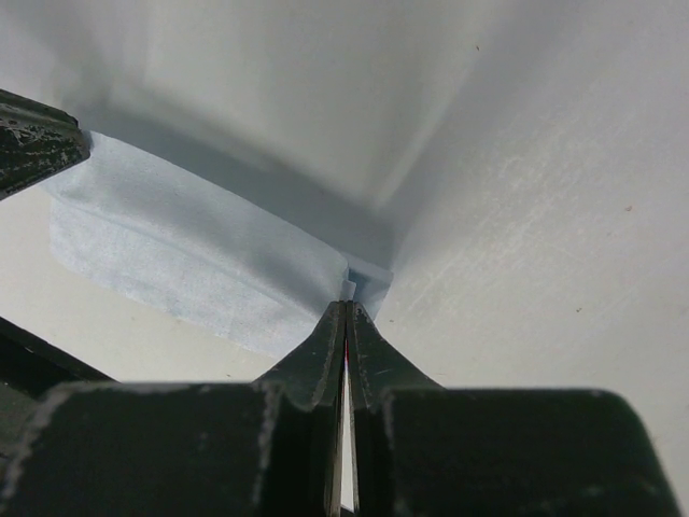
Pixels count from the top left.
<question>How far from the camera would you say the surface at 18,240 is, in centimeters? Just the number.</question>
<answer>19.2</answer>
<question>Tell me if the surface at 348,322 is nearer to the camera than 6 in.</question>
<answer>yep</answer>
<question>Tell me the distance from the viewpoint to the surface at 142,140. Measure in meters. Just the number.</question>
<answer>0.161</answer>
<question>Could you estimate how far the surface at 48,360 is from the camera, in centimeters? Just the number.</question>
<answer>22.4</answer>
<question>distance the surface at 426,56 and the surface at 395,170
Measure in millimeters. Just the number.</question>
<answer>38</answer>
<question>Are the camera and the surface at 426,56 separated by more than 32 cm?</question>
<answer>nope</answer>
